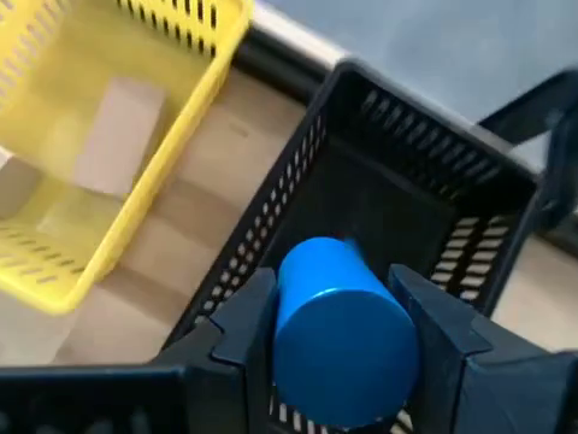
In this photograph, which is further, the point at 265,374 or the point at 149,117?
the point at 149,117

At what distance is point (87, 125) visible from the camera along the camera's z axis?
0.21 meters

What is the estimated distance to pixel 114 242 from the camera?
151 mm

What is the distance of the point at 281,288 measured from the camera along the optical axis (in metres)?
0.10

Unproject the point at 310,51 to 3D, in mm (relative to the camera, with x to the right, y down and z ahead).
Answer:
(11, -90, 211)

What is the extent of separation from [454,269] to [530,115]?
11.9 cm

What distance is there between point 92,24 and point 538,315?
12.06 inches

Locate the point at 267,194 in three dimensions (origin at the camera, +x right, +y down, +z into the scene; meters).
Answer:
(-0.009, -0.009, 0.164)

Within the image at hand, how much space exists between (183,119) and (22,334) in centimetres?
13.9

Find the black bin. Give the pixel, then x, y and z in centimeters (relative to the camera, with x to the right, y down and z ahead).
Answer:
(419, 217), at (7.5, 0.0, 22.3)

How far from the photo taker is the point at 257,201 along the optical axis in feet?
0.53

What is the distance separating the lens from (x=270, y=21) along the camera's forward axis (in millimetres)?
212

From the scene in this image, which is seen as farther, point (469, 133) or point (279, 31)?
point (279, 31)

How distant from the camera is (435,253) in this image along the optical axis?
8.63 inches

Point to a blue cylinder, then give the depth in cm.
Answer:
(346, 324), 7.6 cm

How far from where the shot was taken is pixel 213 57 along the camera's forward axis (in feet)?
0.71

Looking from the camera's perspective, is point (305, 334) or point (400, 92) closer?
point (305, 334)

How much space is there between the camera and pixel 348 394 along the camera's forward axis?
0.08 meters

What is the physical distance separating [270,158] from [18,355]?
0.16m
